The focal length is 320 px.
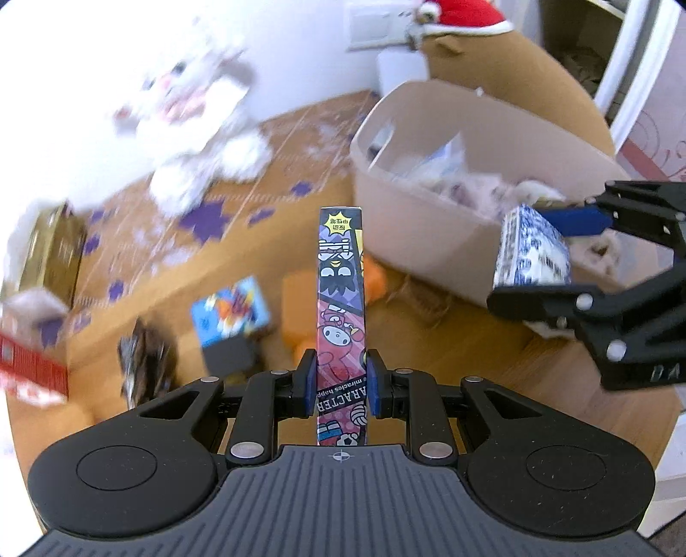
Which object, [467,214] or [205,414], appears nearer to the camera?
[205,414]

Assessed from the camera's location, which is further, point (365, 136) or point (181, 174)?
point (181, 174)

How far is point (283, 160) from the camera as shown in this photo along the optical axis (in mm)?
396

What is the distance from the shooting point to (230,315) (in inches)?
10.22

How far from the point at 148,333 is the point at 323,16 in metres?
0.471

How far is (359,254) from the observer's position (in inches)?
5.85

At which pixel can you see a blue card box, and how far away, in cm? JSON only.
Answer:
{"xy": [231, 308], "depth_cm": 26.3}

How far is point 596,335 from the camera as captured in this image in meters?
0.086

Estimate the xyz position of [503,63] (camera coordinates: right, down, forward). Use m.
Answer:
(0.253, -0.341, 0.366)

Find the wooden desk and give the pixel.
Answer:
(493, 372)

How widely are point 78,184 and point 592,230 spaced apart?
1.816 ft

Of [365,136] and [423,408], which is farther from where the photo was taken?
[365,136]

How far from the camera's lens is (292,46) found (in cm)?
37.3

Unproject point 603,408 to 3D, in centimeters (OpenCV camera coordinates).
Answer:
(27.2, 13.1, 23.1)

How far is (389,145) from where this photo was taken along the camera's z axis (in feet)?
1.068

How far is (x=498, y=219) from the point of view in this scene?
23.4 cm

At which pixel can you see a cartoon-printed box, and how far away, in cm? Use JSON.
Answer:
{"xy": [341, 300], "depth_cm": 14.1}

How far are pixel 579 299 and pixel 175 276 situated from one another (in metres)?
0.336

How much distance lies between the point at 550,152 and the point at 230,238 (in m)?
0.380

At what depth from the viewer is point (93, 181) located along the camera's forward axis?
33.8 cm
